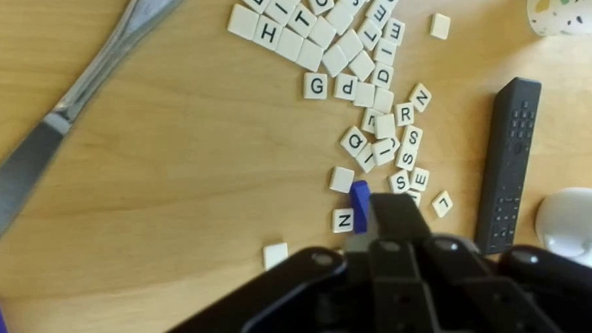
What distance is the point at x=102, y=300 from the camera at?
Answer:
310 millimetres.
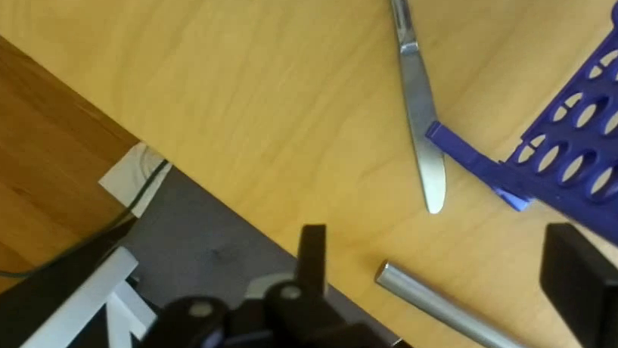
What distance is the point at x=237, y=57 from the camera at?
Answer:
416 millimetres.
